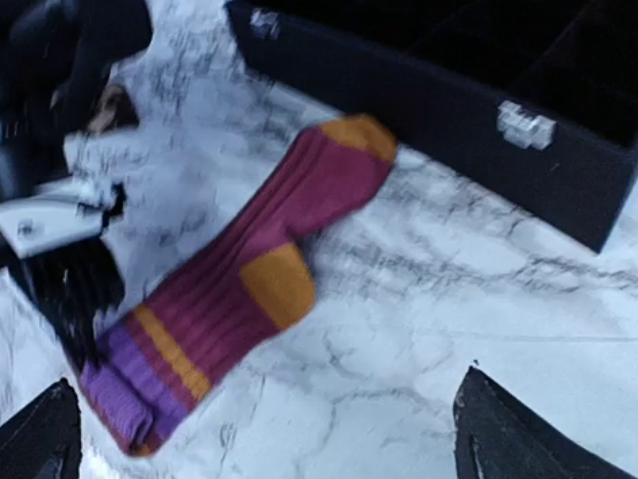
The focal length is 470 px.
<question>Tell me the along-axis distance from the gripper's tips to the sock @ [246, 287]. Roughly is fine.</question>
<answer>about 6in</answer>
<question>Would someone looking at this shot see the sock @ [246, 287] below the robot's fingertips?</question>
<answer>no</answer>
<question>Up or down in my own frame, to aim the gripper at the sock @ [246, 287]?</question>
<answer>down</answer>
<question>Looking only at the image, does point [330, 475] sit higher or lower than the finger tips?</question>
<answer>lower</answer>
